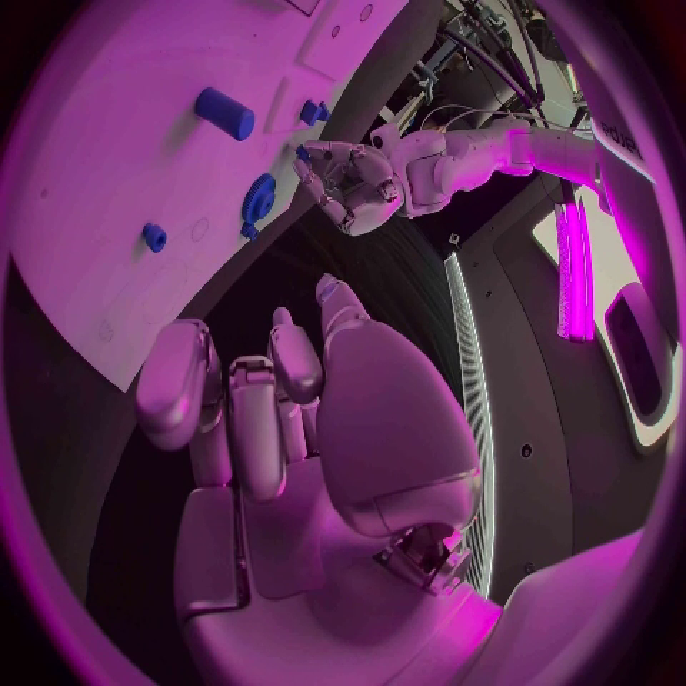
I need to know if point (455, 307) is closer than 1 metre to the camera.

no

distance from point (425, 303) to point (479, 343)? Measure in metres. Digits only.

0.84

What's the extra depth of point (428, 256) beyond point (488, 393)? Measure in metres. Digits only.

0.79

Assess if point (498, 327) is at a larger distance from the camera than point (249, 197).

yes

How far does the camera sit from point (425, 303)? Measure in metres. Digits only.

1.71

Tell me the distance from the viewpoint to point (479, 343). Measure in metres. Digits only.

1.83

